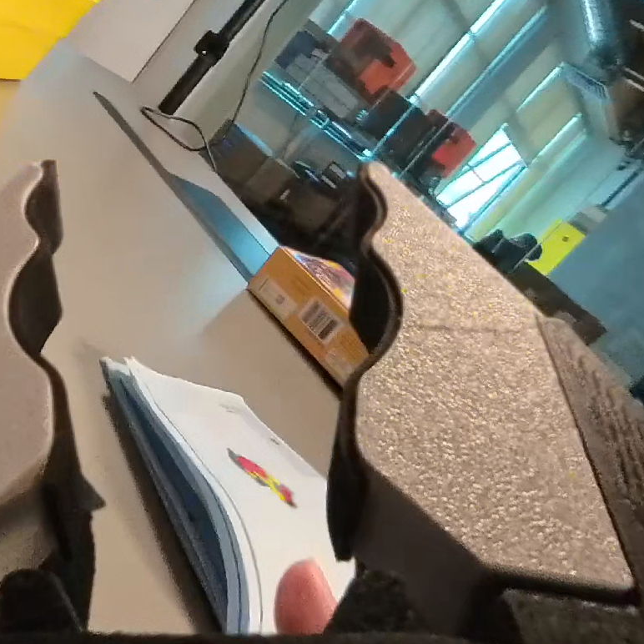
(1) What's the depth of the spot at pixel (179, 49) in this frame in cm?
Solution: 344.5 centimeters
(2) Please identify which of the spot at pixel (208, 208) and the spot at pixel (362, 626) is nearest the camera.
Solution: The spot at pixel (362, 626)
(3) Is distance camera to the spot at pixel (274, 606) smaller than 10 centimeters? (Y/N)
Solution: N
